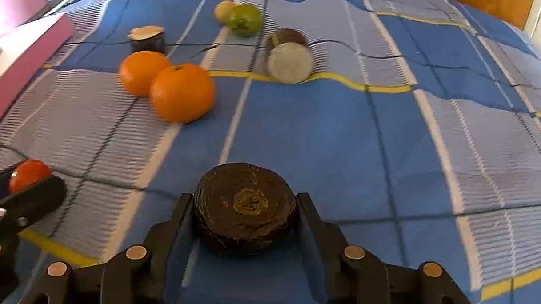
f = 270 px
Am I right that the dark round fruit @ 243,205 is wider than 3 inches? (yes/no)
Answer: No.
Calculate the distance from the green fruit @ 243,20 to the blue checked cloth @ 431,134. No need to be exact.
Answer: About 7 inches.
